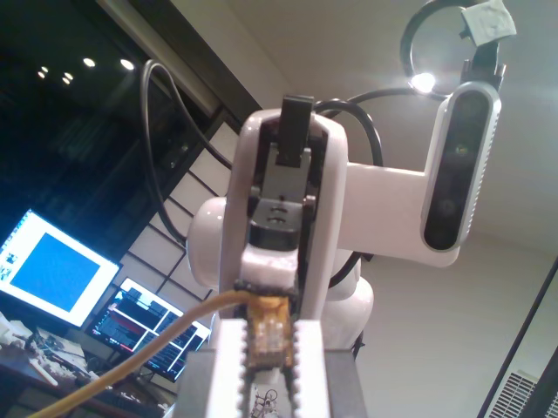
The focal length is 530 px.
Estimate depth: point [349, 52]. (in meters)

3.05

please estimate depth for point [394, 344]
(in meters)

3.61

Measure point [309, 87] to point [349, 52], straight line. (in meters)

0.54

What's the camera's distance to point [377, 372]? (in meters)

3.53

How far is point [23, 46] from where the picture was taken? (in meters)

3.31

